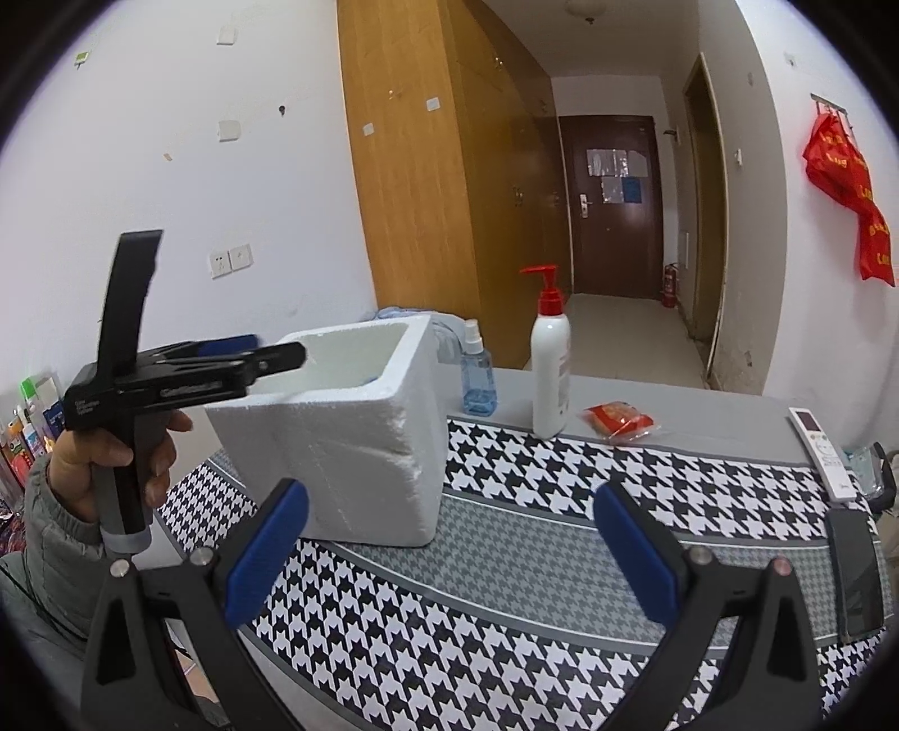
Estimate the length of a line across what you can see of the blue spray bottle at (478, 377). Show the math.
True size ~ 13.1 cm
Opposite edges: (475, 319), (480, 415)
Apparent size = sqrt((480 - 475)**2 + (415 - 319)**2) = 96 px
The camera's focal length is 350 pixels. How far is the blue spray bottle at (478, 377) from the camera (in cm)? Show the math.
Depth = focal length * true size / apparent size = 350 * 13.1 / 96 = 47.8 cm
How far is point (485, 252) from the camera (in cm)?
150.0
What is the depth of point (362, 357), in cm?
37.3
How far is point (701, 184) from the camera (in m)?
1.69
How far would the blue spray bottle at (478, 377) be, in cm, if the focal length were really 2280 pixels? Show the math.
Depth = focal length * true size / apparent size = 2280 * 13.1 / 96 = 311.1 cm
